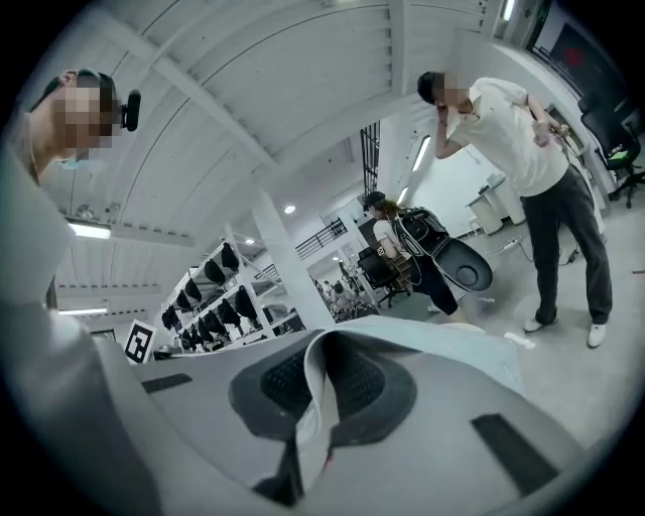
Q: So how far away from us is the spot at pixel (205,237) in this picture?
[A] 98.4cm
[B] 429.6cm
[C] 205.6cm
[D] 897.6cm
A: C
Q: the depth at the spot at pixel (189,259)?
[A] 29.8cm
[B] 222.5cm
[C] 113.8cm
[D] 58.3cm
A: B
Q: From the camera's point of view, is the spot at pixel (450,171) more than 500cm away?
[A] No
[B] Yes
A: A
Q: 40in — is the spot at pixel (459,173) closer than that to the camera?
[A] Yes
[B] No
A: B
